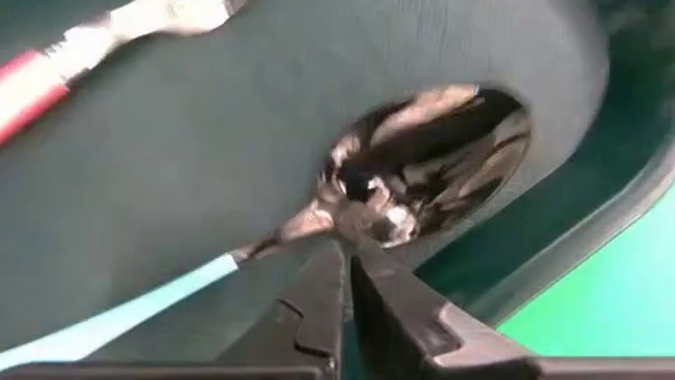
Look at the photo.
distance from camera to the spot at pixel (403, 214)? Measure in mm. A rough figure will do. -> 144
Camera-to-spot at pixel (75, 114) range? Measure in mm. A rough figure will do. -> 143
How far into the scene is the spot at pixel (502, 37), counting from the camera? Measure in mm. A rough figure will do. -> 156
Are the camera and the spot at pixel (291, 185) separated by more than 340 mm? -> No.
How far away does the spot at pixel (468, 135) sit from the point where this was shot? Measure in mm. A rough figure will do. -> 148
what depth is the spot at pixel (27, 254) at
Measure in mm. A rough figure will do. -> 139
